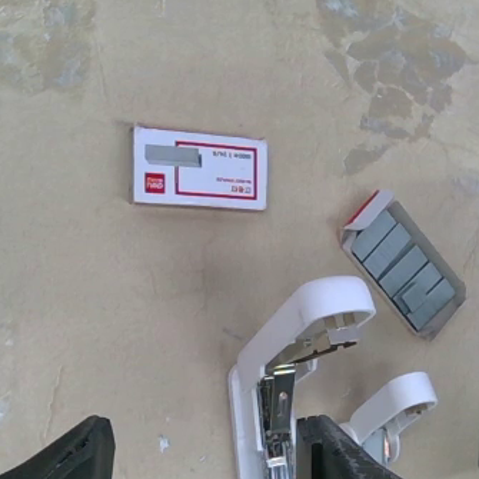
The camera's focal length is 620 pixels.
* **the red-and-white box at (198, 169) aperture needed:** 0.036 meters
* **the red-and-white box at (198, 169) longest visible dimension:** 0.068 meters
